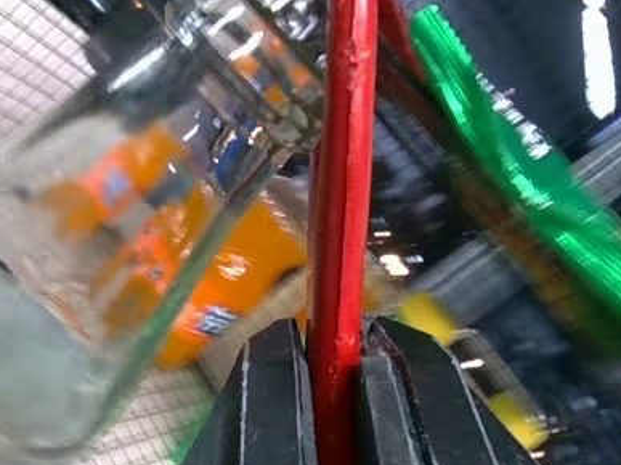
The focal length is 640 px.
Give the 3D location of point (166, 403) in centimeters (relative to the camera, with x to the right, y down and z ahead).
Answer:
(-7.9, 9.4, 33.6)

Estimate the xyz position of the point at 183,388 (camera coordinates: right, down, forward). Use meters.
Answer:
(-0.075, 0.093, 0.364)

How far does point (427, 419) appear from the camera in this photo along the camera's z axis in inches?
2.73

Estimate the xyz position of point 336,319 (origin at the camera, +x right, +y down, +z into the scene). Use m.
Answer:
(0.003, 0.011, 0.076)

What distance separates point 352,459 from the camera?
7.6 centimetres

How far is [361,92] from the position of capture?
0.078 m

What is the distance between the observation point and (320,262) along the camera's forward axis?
0.255 feet

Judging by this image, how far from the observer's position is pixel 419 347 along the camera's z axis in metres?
0.084

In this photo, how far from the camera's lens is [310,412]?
0.071 metres

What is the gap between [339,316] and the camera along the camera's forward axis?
7.6 centimetres

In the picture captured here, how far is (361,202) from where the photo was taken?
7.7cm

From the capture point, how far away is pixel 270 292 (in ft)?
1.135
